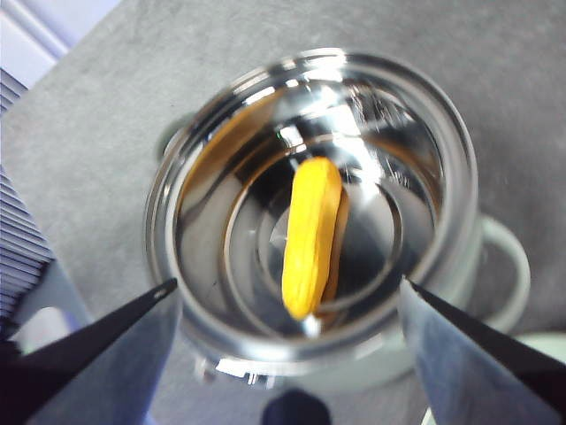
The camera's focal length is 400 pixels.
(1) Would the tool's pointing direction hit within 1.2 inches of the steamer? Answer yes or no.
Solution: no
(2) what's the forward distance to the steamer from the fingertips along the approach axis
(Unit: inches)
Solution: I'd say 7.0 inches.
